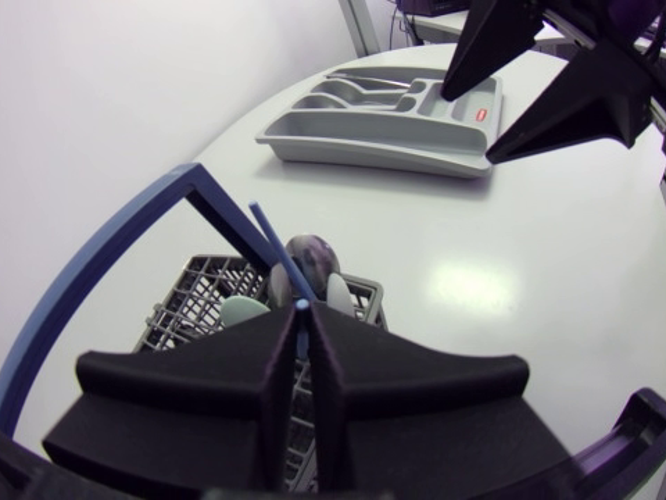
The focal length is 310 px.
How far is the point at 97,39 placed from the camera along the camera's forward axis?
0.38m

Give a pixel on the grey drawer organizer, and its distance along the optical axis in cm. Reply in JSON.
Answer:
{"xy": [383, 127], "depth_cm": 43.7}

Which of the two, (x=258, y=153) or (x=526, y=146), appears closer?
(x=526, y=146)

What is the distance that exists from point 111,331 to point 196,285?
29.6 centimetres

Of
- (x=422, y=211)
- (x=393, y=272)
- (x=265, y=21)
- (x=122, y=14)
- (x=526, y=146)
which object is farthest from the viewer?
(x=265, y=21)

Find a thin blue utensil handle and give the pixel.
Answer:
[269,235]

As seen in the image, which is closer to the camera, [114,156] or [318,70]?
[114,156]

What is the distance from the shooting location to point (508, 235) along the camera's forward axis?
0.29 meters

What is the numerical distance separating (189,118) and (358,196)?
489 millimetres

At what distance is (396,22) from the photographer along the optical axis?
1.18 m

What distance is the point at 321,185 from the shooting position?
1.434 feet

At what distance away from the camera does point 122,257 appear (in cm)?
48.0

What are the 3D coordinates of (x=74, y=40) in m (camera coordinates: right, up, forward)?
(-0.479, 0.389, 0.337)

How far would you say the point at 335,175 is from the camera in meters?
0.44

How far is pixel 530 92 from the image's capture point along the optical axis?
1.460 ft

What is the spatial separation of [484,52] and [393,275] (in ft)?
0.72

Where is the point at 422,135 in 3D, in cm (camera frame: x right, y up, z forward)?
(13.0, 15.9, 41.2)

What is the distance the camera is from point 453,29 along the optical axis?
32.19 inches

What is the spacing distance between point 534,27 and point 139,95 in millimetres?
678

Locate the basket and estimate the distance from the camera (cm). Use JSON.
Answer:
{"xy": [197, 278], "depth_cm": 20.5}
